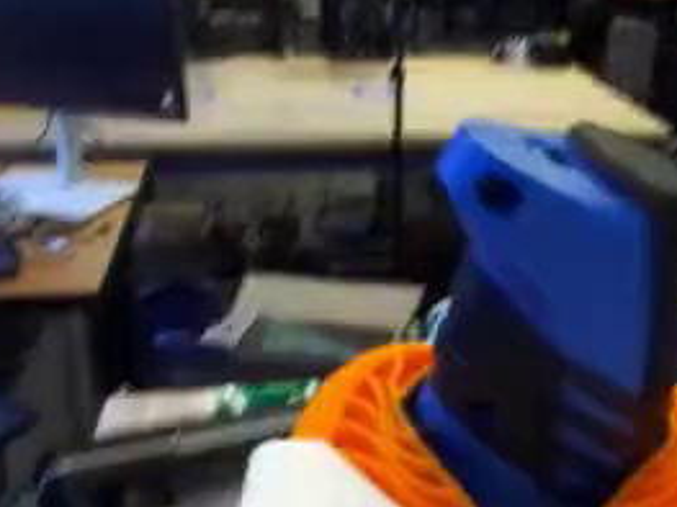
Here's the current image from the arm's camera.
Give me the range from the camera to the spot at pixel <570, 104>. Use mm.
Approximately 2238 mm
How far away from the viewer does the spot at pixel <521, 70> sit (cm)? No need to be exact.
Approximately 258 cm
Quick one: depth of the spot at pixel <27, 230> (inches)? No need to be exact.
Approximately 56 in
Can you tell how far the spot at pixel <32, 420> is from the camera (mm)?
Approximately 872 mm
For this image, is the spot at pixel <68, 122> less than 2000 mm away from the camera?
Yes
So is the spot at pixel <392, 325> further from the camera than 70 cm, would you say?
Yes
